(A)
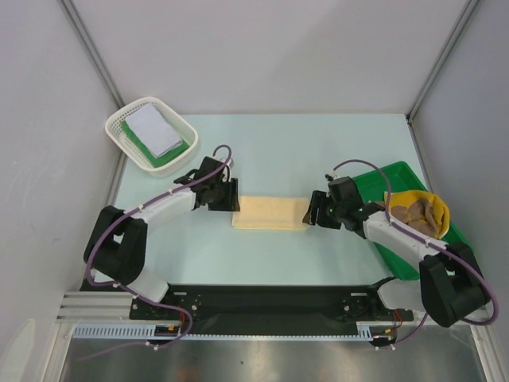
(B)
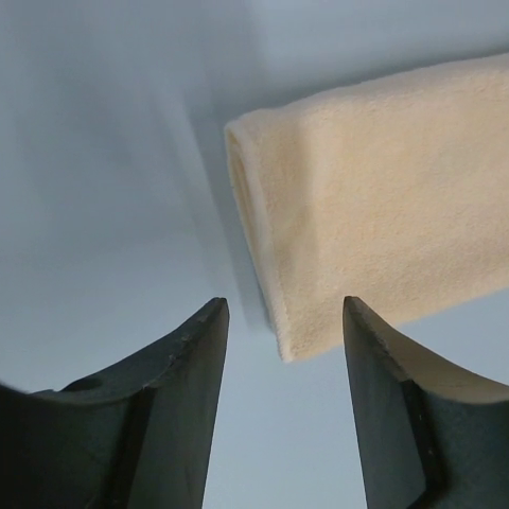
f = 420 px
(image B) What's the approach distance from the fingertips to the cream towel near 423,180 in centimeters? about 6.1 cm
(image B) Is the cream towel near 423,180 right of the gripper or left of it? right
